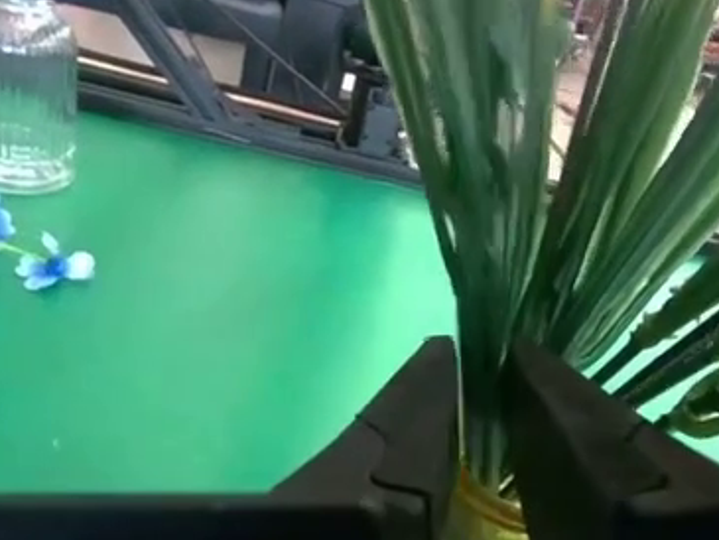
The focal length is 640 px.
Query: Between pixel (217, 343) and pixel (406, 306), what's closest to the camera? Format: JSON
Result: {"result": "pixel (217, 343)"}
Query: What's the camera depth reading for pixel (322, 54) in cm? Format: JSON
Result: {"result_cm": 88.0}
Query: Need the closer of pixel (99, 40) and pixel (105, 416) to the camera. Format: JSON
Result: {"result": "pixel (105, 416)"}
